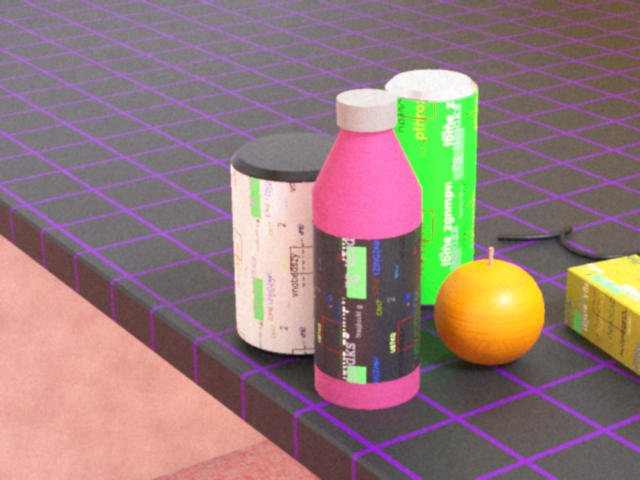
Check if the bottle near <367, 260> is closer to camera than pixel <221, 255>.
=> Yes.
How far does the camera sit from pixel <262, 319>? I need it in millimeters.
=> ~817 millimeters.
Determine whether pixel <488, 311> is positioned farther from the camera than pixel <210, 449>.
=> No.
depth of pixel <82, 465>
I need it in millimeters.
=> ~2077 millimeters.
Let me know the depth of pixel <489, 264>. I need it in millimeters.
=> ~800 millimeters.
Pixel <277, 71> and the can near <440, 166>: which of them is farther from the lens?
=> Pixel <277, 71>.
